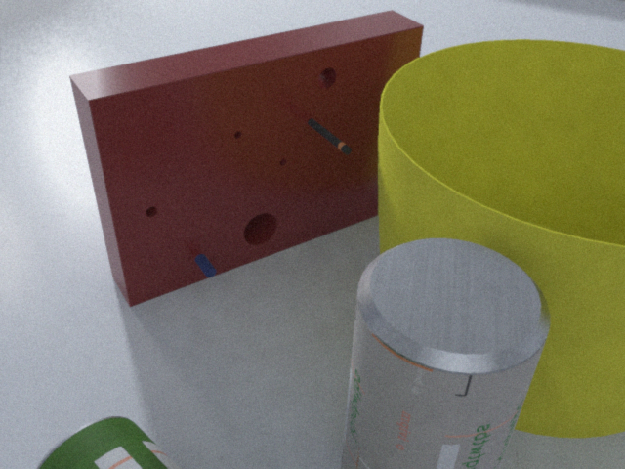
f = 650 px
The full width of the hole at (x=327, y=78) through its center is 1.2 centimeters.
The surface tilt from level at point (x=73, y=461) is 15 deg.
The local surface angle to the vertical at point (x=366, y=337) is 0 deg.
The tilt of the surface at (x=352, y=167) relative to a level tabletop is 90 deg.
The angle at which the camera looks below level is 38 deg.
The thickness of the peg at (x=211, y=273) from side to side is 0.7 centimeters.
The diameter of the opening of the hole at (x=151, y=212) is 0.7 centimeters.
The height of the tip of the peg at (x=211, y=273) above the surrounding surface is 1.5 centimeters.
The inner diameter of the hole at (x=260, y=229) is 2.4 centimeters.
